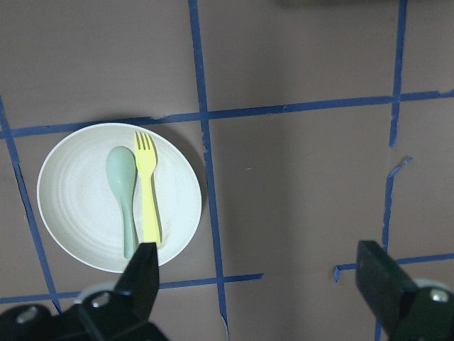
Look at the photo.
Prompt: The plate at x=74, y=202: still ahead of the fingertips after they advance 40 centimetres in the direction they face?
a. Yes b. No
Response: b

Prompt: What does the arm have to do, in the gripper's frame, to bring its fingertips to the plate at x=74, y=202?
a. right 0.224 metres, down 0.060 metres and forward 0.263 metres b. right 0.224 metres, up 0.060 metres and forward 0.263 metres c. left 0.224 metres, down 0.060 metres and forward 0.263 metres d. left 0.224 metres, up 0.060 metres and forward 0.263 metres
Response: c

